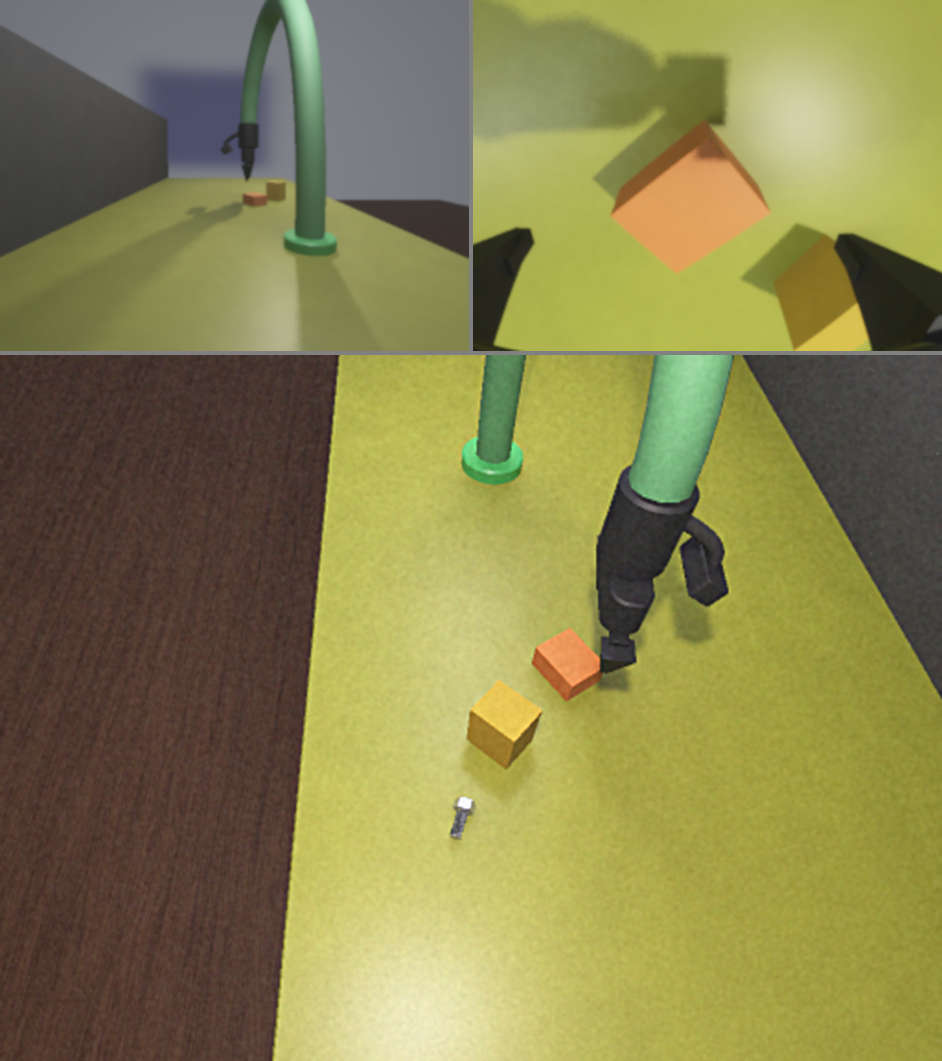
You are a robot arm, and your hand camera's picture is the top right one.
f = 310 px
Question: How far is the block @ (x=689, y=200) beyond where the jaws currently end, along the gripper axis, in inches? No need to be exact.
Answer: 2 in ahead.

